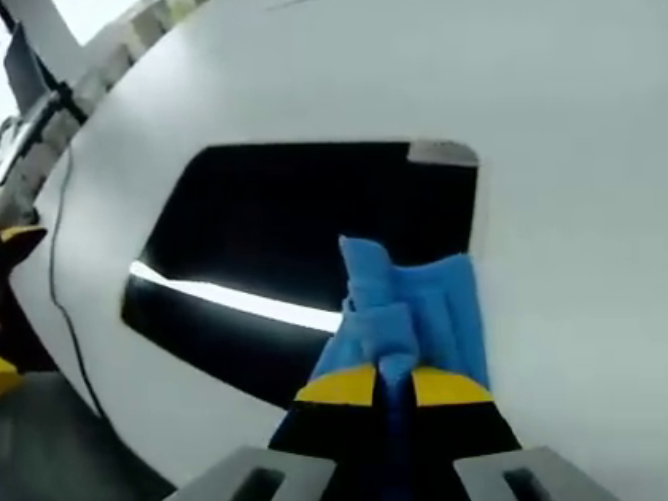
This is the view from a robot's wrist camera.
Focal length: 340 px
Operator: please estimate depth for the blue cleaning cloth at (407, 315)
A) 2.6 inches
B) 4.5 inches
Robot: B
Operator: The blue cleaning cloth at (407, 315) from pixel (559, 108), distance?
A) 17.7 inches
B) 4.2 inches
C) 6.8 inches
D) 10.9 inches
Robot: C
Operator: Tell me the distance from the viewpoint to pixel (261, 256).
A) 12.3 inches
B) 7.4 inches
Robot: B
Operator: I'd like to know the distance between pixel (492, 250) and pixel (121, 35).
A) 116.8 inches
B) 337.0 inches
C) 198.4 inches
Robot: C
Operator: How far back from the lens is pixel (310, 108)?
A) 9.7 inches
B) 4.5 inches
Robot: A
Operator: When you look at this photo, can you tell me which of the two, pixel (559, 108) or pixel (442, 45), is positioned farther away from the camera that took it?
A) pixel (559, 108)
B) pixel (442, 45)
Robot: B
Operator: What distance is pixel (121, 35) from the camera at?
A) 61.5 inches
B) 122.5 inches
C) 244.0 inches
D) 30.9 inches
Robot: B
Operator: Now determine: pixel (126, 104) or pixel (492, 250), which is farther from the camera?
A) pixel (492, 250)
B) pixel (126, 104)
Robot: B
